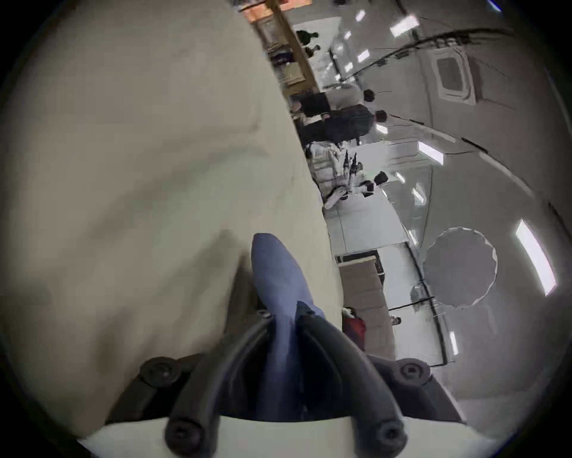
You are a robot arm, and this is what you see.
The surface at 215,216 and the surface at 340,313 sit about 3.6 feet from each other.
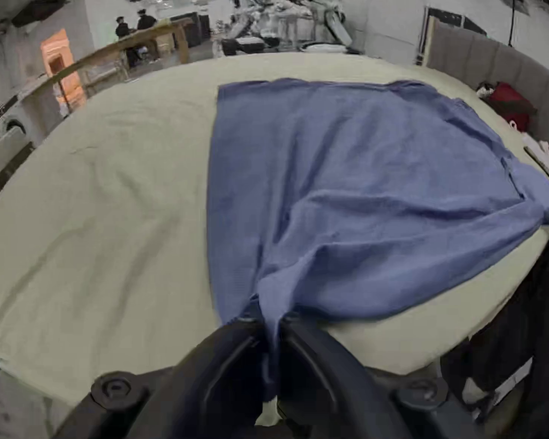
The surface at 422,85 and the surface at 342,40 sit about 7.7 feet from each other.
